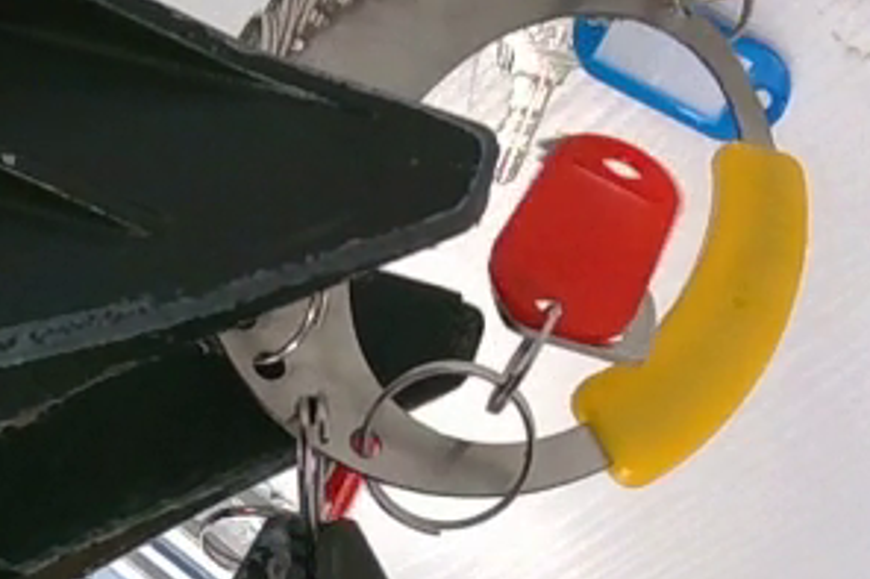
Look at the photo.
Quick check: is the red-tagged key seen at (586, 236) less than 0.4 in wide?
no
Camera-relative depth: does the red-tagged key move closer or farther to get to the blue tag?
farther
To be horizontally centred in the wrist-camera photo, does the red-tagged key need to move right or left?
left
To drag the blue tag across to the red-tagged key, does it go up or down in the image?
down
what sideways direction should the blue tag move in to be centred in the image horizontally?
left
